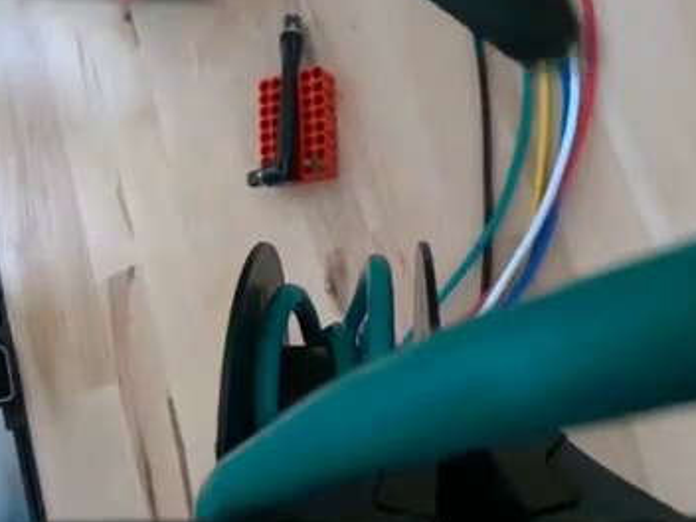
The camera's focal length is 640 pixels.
the surface at (121, 380) depth estimate ... 0.449 m
the surface at (194, 186) depth estimate ... 0.434 m
the surface at (44, 287) depth estimate ... 0.491 m
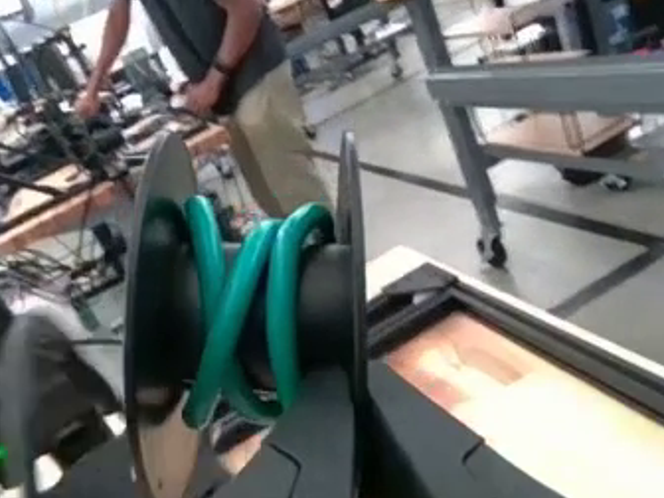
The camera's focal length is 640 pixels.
the small spool at (236, 315) depth estimate ... 0.108 m
the surface at (76, 220) depth estimate ... 1.943 m
the surface at (263, 327) depth estimate ... 0.111 m
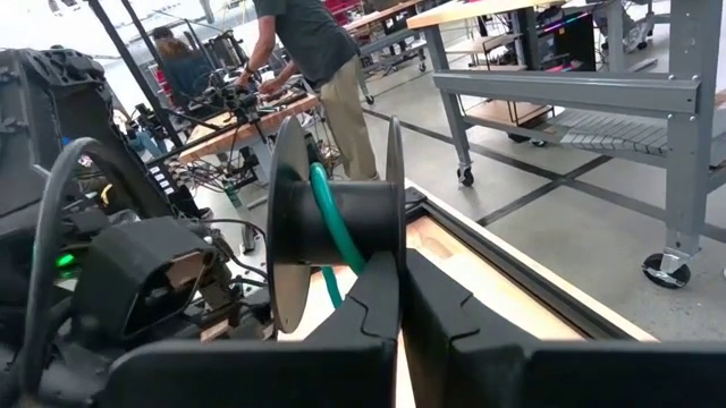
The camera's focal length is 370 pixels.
the surface at (297, 92) depth estimate ... 2.162 m
the surface at (102, 100) depth estimate ... 0.412 m
the surface at (641, 160) depth estimate ... 1.147 m
